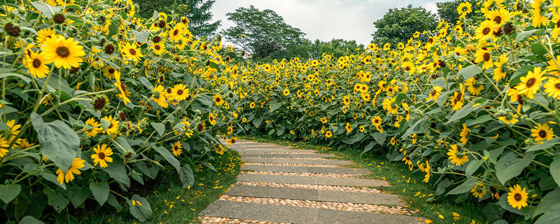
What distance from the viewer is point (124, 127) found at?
1.74 m

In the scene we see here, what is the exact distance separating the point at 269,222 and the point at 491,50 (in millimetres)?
1926

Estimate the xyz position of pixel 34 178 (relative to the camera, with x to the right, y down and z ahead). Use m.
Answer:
(-1.37, 0.37, 1.73)

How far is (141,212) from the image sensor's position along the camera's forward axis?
6.68 feet

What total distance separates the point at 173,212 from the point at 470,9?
3.57 metres

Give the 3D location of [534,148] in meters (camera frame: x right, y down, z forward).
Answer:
(1.22, 0.17, 1.48)

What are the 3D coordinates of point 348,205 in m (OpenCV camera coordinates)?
(0.58, 0.78, 2.59)

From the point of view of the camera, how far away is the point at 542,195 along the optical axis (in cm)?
186

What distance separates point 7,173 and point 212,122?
1744 mm

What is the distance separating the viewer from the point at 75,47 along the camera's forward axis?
4.33 ft

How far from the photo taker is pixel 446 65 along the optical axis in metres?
2.27

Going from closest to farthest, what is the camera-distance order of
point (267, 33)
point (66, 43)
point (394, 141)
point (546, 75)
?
point (66, 43)
point (546, 75)
point (394, 141)
point (267, 33)

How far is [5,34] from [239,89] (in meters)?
5.58

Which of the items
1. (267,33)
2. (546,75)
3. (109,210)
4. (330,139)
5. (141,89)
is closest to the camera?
(546,75)

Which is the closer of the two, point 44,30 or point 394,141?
point 44,30

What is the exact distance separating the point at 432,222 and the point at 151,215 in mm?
1979

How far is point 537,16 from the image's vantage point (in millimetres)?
1539

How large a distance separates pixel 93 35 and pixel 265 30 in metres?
31.3

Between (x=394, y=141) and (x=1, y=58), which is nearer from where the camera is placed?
(x=1, y=58)

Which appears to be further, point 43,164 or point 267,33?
point 267,33

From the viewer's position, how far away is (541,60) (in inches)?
72.6

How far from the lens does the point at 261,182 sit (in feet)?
10.5

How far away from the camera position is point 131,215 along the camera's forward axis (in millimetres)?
2061
